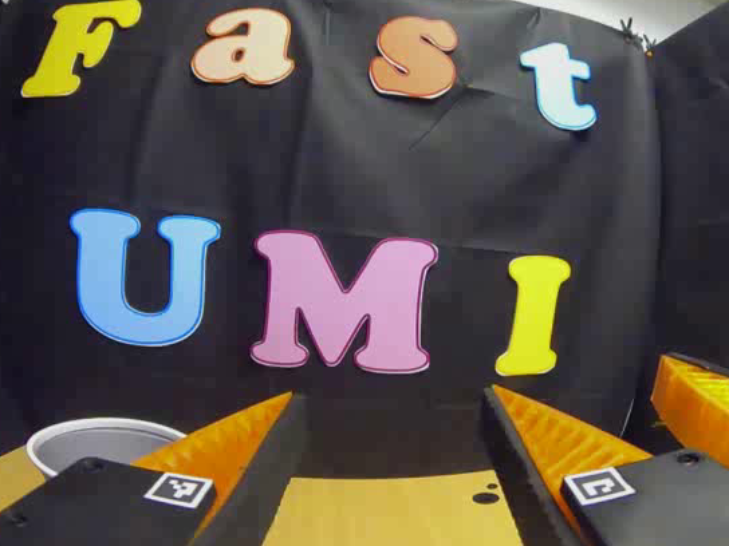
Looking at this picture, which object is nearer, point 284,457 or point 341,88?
point 284,457

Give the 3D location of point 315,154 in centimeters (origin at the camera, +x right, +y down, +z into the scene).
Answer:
(-7.8, -20.7, 63.8)

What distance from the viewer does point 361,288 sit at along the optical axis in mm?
658

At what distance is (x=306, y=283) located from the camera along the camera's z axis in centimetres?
64.9

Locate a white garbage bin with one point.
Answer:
(99, 444)

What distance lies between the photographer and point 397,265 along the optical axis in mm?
658

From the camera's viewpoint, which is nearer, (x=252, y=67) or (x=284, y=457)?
(x=284, y=457)

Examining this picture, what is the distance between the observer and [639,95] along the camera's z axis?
0.686 metres

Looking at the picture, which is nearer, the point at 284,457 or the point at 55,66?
the point at 284,457

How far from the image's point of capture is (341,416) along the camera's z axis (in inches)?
26.93

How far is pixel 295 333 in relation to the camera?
655 mm

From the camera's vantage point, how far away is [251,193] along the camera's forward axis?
0.625 meters

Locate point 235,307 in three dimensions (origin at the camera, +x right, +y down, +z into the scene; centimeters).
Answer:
(-19.8, 6.4, 63.9)

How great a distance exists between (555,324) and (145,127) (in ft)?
2.632

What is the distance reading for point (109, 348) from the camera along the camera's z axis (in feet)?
2.051

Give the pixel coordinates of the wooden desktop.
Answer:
[401,541]

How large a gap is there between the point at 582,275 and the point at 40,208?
3.221 ft

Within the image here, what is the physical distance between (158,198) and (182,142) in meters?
0.108

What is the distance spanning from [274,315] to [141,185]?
1.036ft
